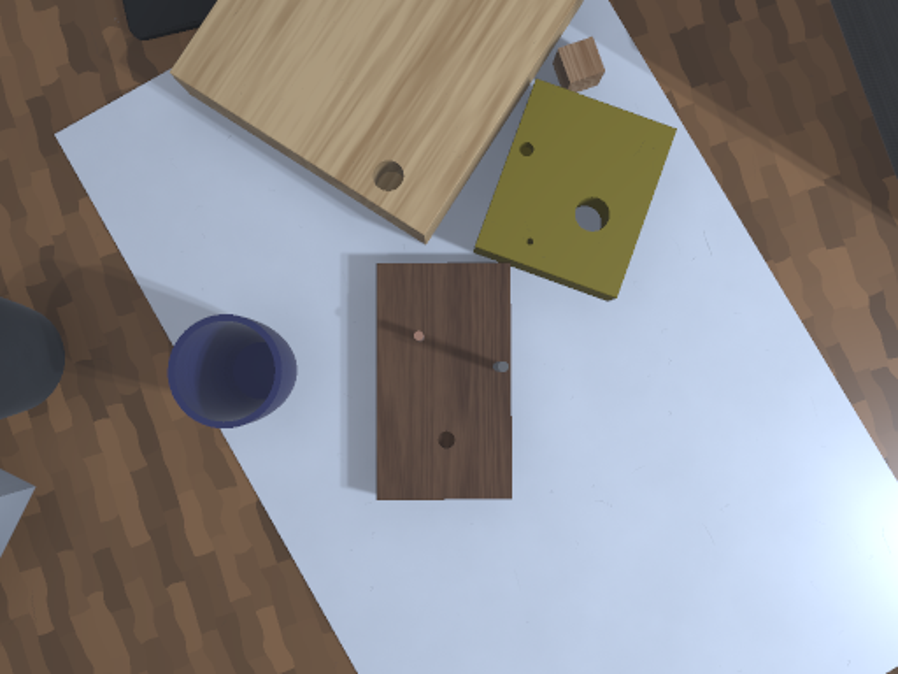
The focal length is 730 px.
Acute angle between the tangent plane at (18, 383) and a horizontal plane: 86°
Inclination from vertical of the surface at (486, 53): 90°
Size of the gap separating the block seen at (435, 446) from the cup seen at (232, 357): 54 millimetres
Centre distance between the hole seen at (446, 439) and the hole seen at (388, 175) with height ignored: 183 millimetres
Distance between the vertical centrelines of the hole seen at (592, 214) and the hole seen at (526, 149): 64 millimetres
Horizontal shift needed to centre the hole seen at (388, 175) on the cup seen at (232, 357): 160 millimetres
